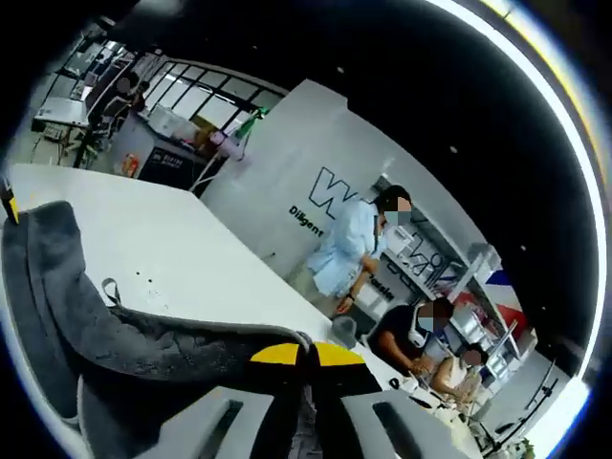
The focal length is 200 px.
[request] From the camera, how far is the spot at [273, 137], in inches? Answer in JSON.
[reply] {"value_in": 91.2}
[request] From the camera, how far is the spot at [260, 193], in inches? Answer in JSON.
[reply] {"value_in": 96.4}
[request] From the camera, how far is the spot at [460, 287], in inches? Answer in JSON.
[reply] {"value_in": 66.6}
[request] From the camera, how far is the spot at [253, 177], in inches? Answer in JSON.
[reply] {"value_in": 94.6}
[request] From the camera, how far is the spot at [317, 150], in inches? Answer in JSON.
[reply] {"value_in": 92.8}
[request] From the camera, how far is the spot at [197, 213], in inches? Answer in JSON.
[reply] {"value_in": 30.8}
